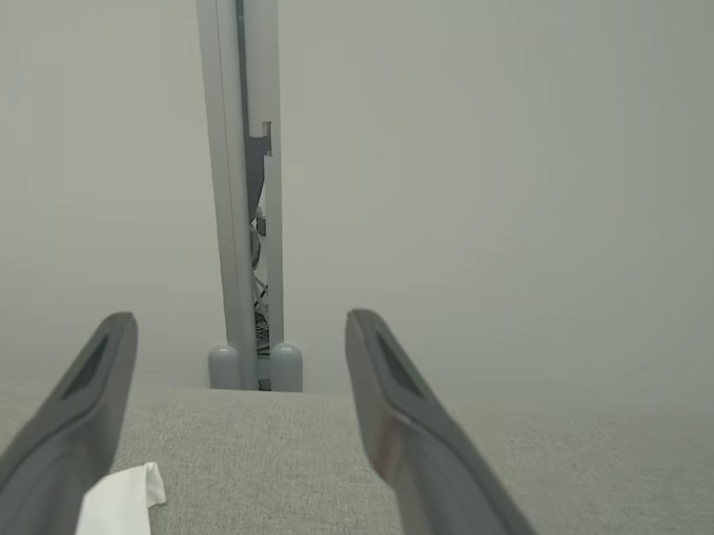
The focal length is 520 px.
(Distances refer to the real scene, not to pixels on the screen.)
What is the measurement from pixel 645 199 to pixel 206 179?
1.421 feet

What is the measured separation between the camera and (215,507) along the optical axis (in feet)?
0.785

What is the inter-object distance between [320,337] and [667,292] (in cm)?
35.7

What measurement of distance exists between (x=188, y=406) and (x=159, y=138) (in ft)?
1.064

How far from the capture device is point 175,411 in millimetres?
309

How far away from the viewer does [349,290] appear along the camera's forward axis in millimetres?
602

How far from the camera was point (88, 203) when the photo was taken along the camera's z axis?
1.759 ft

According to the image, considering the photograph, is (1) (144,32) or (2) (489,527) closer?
(2) (489,527)

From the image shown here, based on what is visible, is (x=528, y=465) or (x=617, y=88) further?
(x=617, y=88)

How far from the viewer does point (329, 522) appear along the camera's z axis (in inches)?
9.49

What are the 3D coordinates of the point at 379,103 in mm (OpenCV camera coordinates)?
(19, -163, 534)

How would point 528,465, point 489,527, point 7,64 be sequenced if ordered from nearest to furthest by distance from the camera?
point 489,527 → point 528,465 → point 7,64

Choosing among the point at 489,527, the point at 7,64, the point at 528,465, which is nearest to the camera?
the point at 489,527

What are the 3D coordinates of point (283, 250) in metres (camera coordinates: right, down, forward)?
(-0.083, -0.020, 0.586)

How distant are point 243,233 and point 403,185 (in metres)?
0.178

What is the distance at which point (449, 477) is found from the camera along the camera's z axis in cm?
7.3

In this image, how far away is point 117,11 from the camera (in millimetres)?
480

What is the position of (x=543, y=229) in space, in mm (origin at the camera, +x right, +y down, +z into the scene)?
(182, -38, 578)

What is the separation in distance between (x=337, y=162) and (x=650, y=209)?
11.97 inches

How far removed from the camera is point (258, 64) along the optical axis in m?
0.520

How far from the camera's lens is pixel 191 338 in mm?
604

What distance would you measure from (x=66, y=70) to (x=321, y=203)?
303 millimetres
